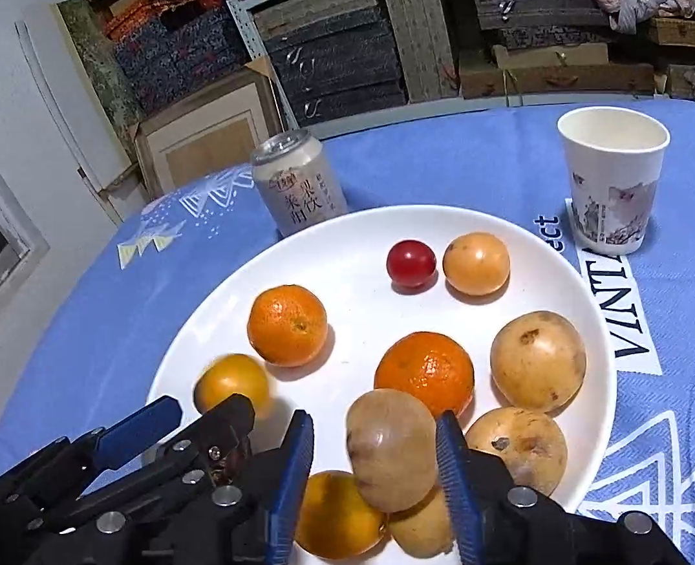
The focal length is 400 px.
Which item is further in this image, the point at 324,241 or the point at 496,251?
the point at 324,241

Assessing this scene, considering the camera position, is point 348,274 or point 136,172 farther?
point 136,172

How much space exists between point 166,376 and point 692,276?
0.35 m

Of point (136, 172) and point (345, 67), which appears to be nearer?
point (345, 67)

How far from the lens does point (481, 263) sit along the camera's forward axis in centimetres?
21.5

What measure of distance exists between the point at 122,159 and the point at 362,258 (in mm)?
1506

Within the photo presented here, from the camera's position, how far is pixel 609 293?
203 millimetres

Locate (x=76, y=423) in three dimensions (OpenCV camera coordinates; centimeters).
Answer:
(-25.1, 12.0, 28.6)

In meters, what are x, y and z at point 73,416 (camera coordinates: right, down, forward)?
(-0.262, 0.117, 0.294)

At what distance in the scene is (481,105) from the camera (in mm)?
1089

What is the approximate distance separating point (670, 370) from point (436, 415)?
131mm

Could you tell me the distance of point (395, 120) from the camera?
1212 millimetres

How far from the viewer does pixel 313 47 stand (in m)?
1.10

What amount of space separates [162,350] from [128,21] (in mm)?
1551

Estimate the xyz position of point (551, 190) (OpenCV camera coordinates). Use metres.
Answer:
(0.166, -0.080, 0.292)

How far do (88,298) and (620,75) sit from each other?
137.7cm

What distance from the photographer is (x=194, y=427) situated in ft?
0.45

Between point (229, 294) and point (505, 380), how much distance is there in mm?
196

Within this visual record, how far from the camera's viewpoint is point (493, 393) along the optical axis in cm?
18.0

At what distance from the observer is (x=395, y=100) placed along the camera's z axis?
3.881 ft

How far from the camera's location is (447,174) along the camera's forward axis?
35.3 cm

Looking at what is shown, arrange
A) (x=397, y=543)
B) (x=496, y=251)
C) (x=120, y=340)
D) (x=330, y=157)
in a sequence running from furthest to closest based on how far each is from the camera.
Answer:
(x=330, y=157)
(x=120, y=340)
(x=496, y=251)
(x=397, y=543)

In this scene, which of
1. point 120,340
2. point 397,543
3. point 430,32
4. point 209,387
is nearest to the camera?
point 397,543
